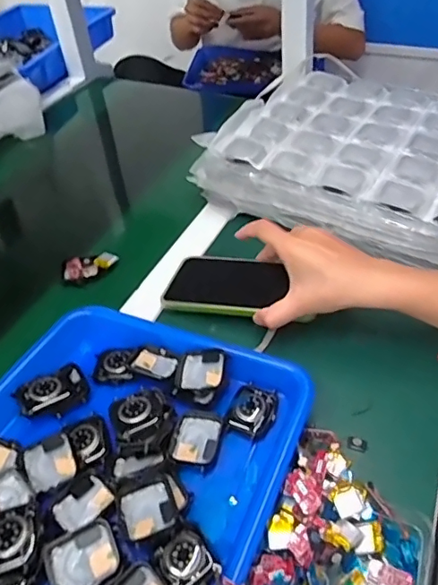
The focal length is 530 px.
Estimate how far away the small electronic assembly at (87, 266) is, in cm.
58.1
